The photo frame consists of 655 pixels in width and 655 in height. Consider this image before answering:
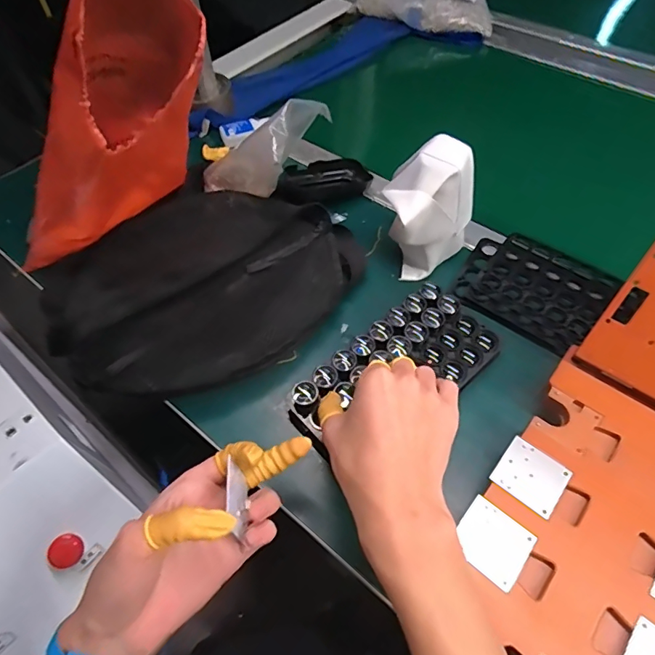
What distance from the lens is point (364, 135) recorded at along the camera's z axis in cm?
119.9

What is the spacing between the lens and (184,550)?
291 mm

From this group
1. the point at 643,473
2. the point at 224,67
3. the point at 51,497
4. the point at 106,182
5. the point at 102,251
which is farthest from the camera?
the point at 224,67

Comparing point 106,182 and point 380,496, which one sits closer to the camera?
point 380,496

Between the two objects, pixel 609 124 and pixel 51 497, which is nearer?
pixel 51 497

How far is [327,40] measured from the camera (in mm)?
877

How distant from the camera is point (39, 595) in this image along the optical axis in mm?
417

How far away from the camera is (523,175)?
78.2 cm

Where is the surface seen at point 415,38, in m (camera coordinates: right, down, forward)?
(0.159, -0.523, 0.824)

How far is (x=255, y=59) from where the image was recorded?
31.79 inches

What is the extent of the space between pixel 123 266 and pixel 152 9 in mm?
274

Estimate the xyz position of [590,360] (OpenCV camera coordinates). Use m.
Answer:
(0.224, 0.028, 0.387)

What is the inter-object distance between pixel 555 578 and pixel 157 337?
0.39m

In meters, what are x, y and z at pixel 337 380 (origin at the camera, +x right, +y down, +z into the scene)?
(0.009, 0.047, 0.399)

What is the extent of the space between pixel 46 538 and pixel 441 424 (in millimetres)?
383

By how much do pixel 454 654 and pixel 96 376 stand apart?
0.37 metres

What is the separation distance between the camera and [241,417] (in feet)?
1.41

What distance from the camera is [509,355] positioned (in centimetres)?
43.9

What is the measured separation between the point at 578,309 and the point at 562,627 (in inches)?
11.04

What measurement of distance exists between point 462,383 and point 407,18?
2.264 ft

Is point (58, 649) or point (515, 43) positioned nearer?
point (58, 649)

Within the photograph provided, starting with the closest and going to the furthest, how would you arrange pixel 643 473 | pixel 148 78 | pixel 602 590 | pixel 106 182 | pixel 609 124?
pixel 602 590 → pixel 643 473 → pixel 106 182 → pixel 148 78 → pixel 609 124

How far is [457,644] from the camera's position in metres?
0.24
